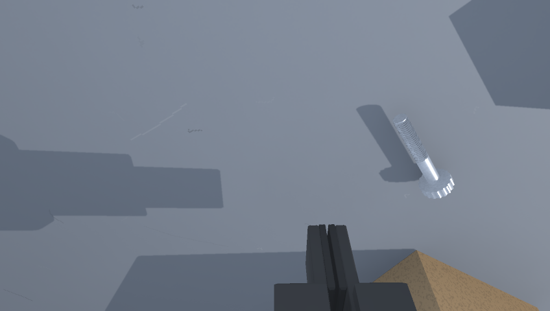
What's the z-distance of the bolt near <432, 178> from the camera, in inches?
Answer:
5
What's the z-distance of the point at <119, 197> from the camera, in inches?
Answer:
6
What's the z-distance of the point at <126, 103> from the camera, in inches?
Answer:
5
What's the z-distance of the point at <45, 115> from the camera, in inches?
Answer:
5
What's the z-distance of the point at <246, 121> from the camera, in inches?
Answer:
5
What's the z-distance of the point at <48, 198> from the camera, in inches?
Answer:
6
